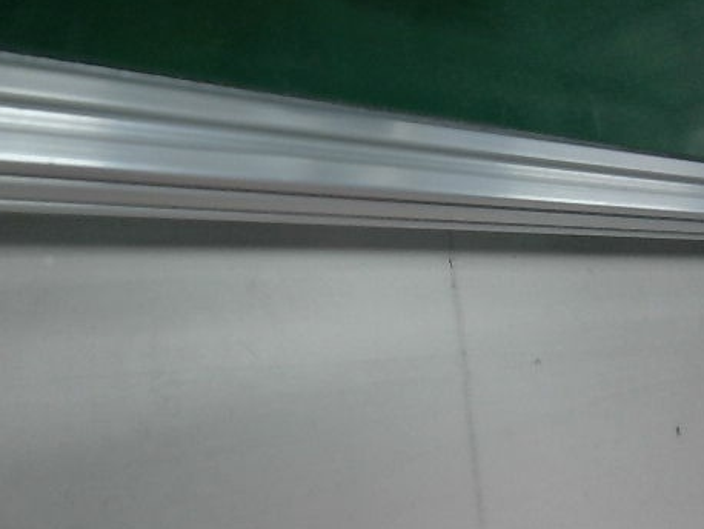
1. Is the aluminium rail at (314, 156) more than 10 inches from where the picture was taken?
no
2. how far away is point (534, 314) from the aluminium rail at (314, 156)
(Unit: inches) Reply in plain English.
I get 13.3 inches.
3. Determine the distance from point (586, 162) to point (603, 449). (Unit: inches) Reply in plain English.
It's about 12.7 inches.
4. Find the distance between point (260, 156) and point (425, 249). (Unit: inches) Reply in plain English.
I'd say 11.1 inches.
